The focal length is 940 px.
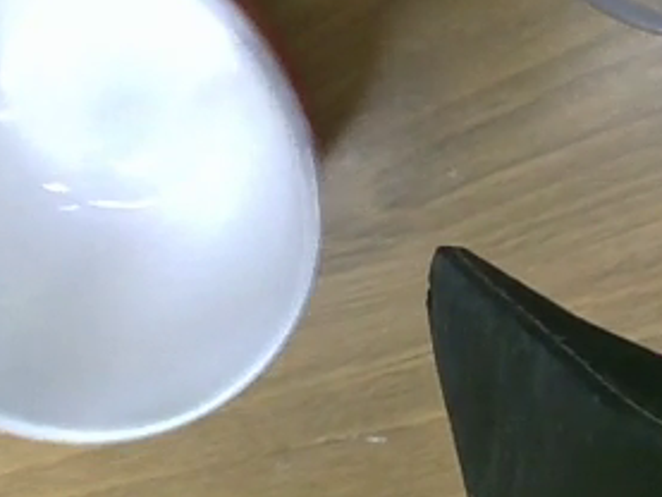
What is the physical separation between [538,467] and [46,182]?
15.5 cm

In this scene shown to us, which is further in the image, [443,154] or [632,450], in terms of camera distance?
[443,154]

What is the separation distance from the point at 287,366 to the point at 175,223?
0.201 feet

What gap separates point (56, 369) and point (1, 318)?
0.060ft

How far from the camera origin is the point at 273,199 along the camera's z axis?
0.193 meters

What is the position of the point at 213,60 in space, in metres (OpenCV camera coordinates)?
(-0.027, -0.043, 0.210)

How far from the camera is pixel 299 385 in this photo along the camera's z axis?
0.267 metres

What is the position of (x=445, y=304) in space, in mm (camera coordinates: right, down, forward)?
(17, 8, 146)

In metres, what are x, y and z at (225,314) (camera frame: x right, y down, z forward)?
(-0.023, 0.014, 0.201)

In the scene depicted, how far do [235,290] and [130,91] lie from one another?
55 millimetres

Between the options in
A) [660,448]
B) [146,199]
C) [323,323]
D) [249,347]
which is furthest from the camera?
[323,323]

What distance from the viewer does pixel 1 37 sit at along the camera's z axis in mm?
212

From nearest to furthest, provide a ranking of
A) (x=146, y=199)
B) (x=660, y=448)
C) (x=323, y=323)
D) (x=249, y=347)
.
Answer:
(x=660, y=448), (x=249, y=347), (x=146, y=199), (x=323, y=323)

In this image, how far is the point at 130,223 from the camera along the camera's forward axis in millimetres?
227

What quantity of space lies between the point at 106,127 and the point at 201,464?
0.114 m

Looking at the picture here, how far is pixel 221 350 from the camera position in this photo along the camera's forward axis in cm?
19.6

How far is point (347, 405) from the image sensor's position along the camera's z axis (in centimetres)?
26.8

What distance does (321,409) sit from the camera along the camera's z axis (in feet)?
0.885

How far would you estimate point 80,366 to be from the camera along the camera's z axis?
8.22 inches

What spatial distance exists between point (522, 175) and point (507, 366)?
0.118m

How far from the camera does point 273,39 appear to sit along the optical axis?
221mm

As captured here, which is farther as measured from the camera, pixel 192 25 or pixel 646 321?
pixel 646 321
